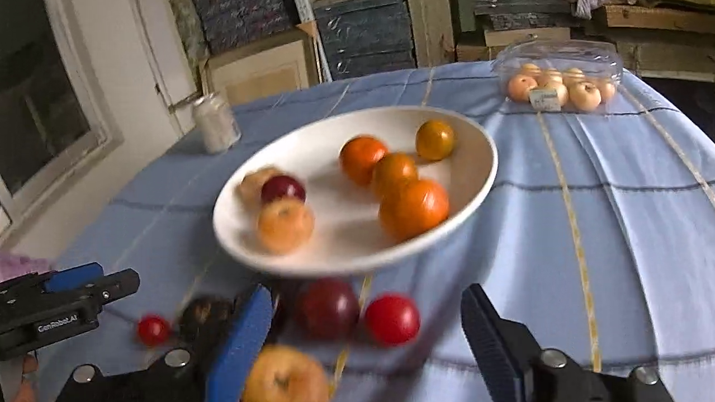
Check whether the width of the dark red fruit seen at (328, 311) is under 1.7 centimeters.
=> no
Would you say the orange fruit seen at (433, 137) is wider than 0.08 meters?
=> no
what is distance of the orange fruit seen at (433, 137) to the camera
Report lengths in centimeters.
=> Looks like 32.3 centimeters.
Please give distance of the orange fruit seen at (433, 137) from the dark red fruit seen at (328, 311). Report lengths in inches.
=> 8.0 inches
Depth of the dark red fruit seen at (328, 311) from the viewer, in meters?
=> Somewhere near 0.188 meters.
